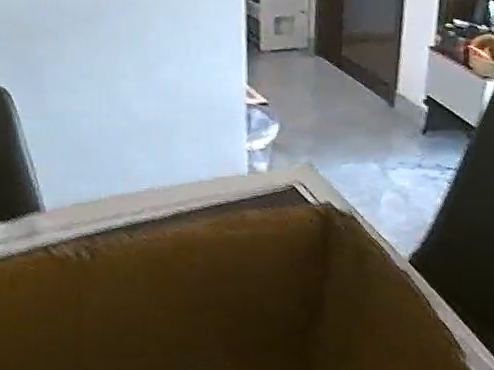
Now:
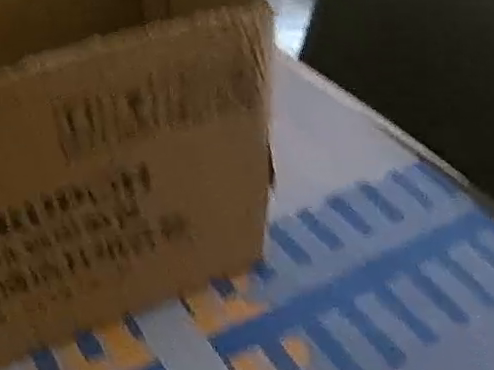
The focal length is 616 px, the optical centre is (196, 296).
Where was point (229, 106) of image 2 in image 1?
out of view
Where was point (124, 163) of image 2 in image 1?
out of view
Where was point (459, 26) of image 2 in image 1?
out of view
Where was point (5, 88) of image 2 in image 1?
out of view
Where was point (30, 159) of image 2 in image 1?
out of view
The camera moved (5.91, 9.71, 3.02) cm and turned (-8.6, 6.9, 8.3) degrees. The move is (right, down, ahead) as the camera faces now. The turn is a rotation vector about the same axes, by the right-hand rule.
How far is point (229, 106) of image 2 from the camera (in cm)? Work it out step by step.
Match in image 1: out of view, so can't triangulate
Depth ~ 23.9 cm
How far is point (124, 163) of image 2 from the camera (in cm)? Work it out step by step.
Match in image 1: out of view, so can't triangulate
Depth ~ 23.8 cm
